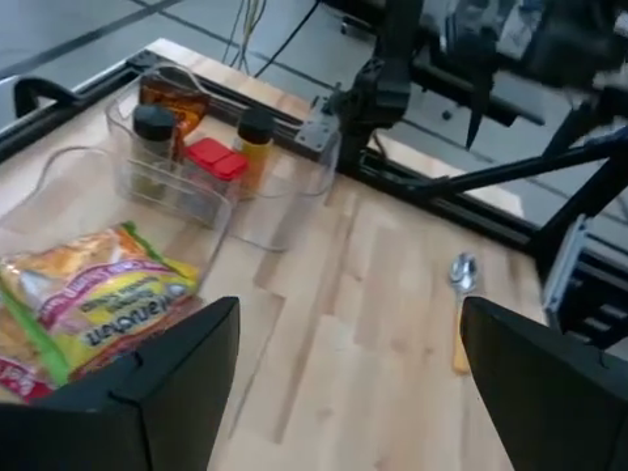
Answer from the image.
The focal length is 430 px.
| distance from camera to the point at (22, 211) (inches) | 17.7 |
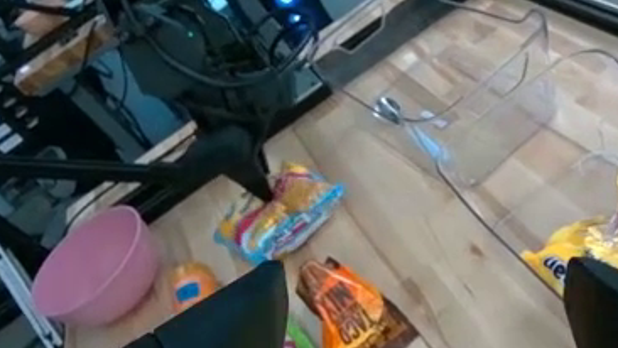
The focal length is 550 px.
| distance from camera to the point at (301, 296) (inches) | 20.6 |
